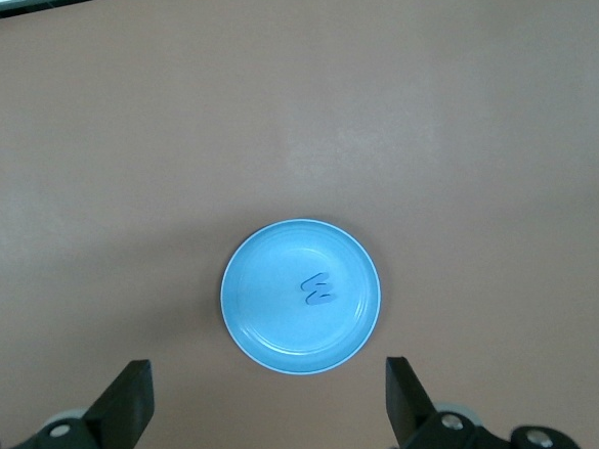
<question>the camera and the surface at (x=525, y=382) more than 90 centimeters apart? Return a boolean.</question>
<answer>False</answer>
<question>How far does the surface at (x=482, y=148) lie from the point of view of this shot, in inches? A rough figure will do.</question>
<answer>20</answer>
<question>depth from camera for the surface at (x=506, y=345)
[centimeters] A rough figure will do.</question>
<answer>53</answer>
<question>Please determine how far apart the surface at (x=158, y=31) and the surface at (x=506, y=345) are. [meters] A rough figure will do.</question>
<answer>0.60</answer>
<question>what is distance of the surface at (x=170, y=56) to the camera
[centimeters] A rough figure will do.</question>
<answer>49</answer>
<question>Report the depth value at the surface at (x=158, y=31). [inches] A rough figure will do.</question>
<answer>19</answer>
